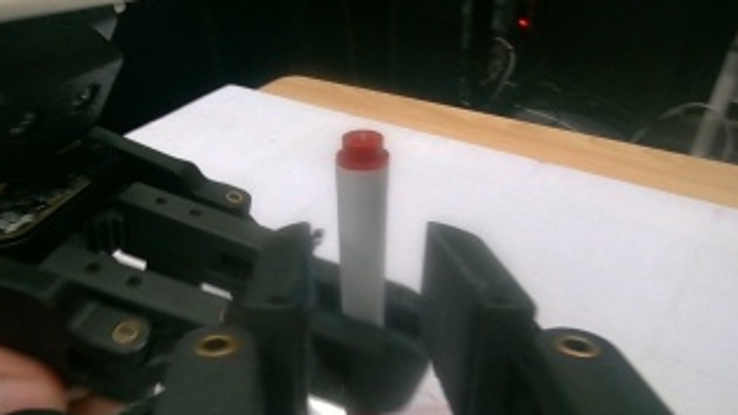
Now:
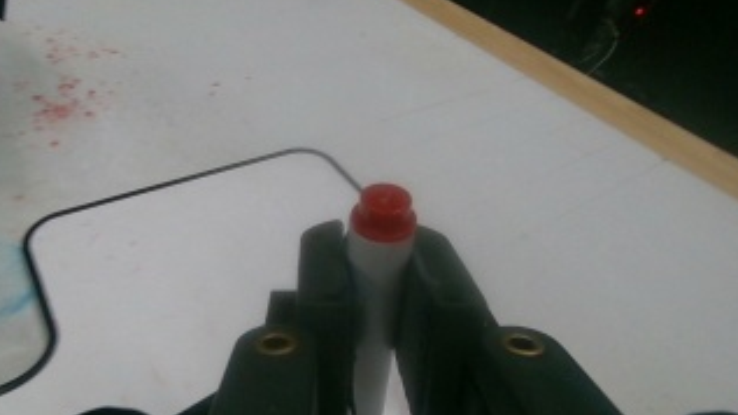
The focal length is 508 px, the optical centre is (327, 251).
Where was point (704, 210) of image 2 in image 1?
[582, 195]
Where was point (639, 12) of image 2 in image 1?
[522, 23]
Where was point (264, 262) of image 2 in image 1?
hidden
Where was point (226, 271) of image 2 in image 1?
hidden
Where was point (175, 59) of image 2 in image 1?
hidden
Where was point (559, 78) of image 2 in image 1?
[447, 120]
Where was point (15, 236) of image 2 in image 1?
hidden
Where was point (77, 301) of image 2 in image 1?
out of view
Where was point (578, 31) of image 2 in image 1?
[477, 56]
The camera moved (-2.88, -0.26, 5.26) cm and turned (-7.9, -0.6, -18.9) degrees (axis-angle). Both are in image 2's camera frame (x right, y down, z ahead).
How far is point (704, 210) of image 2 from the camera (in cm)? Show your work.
In image 1: (582, 195)
Lens distortion: small
Corrected for the turn = (582, 195) rotated by (7.9, 0.6, 18.9) degrees = (608, 213)
Disparity in x = 608 - 704 = -96 px
Pixels from centre = 608 - 327 = 281 px
Depth = (focal length * move right - pixels from centre * move ahead) / disparity = (508 * (-2.88) - 281 * 5.26) / (-96) = (-1463.04 - 1478.06) / (-96) = -2941.1 / (-96) = 30.6 cm
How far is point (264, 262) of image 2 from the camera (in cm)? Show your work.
In image 1: hidden, so can't triangulate
Depth: about 22.9 cm
